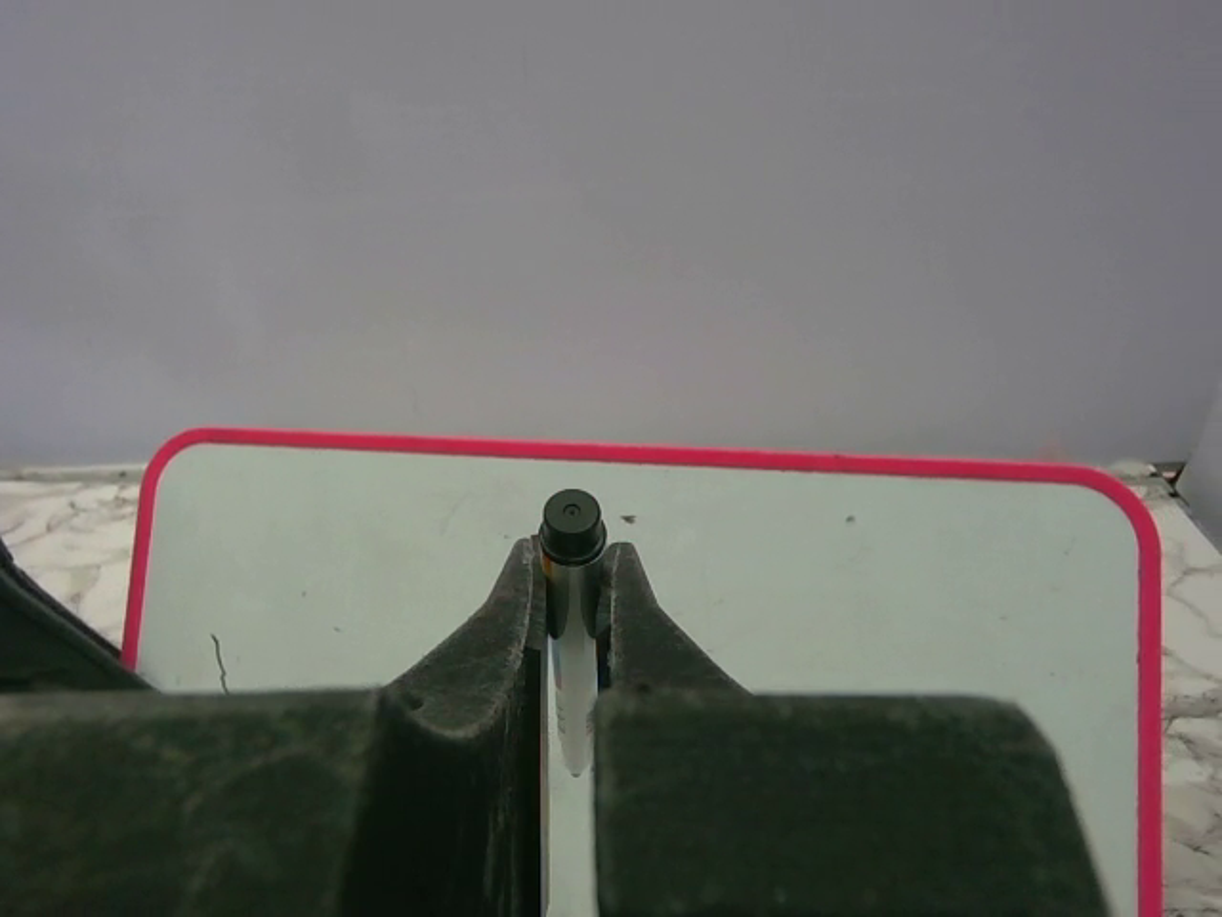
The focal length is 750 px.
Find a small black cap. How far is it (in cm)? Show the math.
Pixel: (569, 533)
Opposite edges: (572, 490), (572, 564)
Size in the image = 564 - 490 = 74 px
Actual size ~ 1.2 cm
Distance = focal length * actual size / size in the image = 750 * 1.2 / 74 = 12.2 cm
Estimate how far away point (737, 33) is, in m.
0.49
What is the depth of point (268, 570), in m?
0.27
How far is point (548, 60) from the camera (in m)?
0.51
